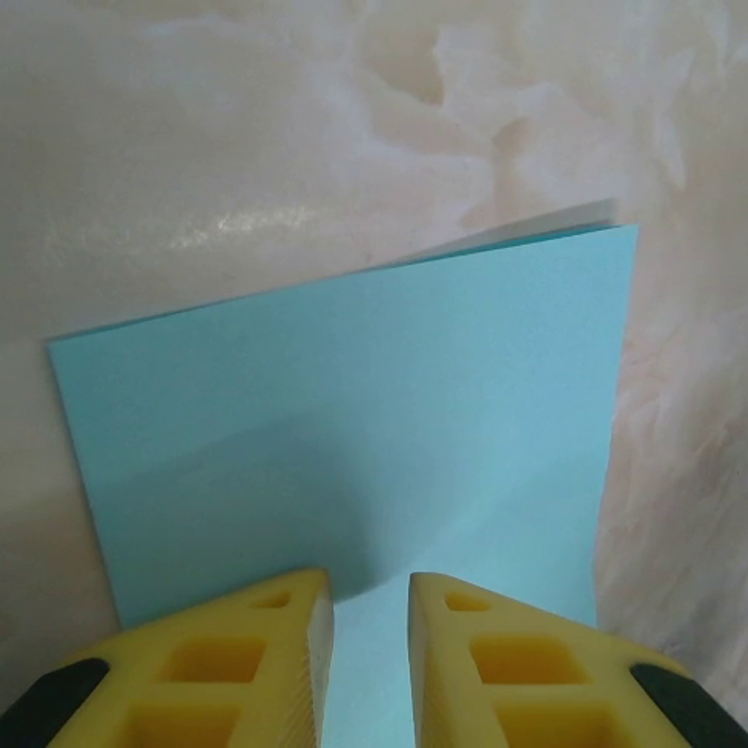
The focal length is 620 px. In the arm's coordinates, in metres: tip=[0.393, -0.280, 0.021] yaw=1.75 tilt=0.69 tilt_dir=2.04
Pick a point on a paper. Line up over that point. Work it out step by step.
Paper: at (374, 427)
Going straight down, the gripper lands at: (348, 588)
Error right in the picture ~ 0.005 m
Error up in the picture ~ 0.027 m
Picture right, in the arm's axes = (cos(yaw), sin(yaw)) = (cos(1.75), sin(1.75)) = (-0.178, 0.984)
Picture up, in the arm's axes = (-sin(yaw), cos(yaw)) = (-0.984, -0.178)
Move = error right * picture right + error up * picture up = 0.005 * (-0.178, 0.984) + 0.027 * (-0.984, -0.178) = (-0.027, 0.000) m
Goal = tip + move = (0.393, -0.280) + (-0.027, 0.000) = (0.366, -0.280) m
Distance to move = sqrt((-0.027)**2 + 0.000**2) = 0.027 m
Lined up already (within 0.02 m)? 0.027 >= 0.02, so no
